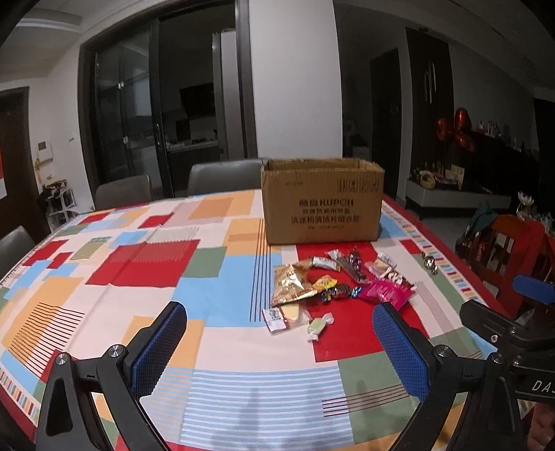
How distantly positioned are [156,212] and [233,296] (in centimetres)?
54.7

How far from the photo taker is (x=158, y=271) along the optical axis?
1.277 ft

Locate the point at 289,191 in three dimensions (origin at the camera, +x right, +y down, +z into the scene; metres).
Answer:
(0.022, -0.061, 0.401)

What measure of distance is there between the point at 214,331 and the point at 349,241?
31.1 cm

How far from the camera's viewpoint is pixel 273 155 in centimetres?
150.6

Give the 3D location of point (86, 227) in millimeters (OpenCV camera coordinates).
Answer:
(-769, -8, 672)

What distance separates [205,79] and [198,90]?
0.769ft

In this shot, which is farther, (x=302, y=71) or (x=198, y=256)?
(x=302, y=71)

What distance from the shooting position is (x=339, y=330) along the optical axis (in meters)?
0.256

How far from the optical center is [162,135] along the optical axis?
58.70 inches

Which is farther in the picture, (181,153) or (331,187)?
(181,153)

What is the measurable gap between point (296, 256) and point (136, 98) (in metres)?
1.837

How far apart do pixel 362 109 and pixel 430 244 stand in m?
3.683

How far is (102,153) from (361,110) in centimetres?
371.8

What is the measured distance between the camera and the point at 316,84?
1285 millimetres

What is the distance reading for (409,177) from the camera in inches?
90.10

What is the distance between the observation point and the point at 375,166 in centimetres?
42.5

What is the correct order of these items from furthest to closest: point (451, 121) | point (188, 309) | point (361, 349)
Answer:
point (451, 121), point (188, 309), point (361, 349)

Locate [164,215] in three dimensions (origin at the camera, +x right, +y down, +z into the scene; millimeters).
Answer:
(-369, -37, 674)

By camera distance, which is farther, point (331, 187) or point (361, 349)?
point (331, 187)

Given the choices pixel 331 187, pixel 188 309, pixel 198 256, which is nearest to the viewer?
pixel 188 309

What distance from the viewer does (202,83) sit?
9.851 feet

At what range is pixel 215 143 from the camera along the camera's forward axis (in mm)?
3235
